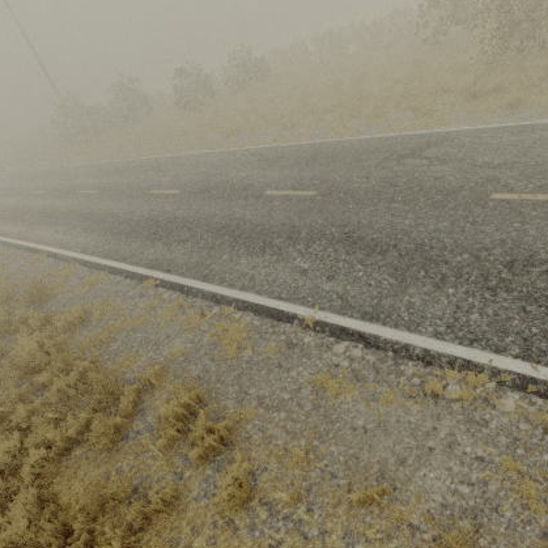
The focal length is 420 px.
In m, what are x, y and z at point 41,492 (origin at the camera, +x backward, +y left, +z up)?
(-6.01, 3.21, -3.01)

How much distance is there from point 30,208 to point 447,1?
806 inches

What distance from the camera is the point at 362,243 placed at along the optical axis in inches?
310

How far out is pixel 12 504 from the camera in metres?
5.97

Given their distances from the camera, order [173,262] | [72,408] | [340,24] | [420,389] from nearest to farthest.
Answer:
[420,389] → [72,408] → [173,262] → [340,24]

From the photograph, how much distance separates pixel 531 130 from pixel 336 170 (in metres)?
4.59

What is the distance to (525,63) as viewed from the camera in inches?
499

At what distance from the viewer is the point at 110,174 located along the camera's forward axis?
2015 centimetres

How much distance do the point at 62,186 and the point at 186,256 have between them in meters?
14.9

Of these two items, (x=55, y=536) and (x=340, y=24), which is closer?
(x=55, y=536)

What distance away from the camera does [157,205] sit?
13851mm

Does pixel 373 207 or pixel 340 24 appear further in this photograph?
pixel 340 24

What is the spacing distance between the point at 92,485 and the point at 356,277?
5.06 meters

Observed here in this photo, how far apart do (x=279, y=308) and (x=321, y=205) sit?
10.9 feet

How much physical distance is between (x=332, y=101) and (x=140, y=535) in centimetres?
1675

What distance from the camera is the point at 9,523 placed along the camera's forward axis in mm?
5950

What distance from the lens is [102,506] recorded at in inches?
227

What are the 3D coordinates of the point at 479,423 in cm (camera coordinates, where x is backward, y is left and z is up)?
(-466, -231, -167)

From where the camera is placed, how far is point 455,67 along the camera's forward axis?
14824mm

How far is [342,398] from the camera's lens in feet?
18.4

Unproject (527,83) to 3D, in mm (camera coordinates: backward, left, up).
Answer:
(-11536, -7249, 5462)

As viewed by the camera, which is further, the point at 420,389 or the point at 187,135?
the point at 187,135

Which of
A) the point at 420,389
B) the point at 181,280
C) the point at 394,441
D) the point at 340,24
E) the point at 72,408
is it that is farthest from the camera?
the point at 340,24
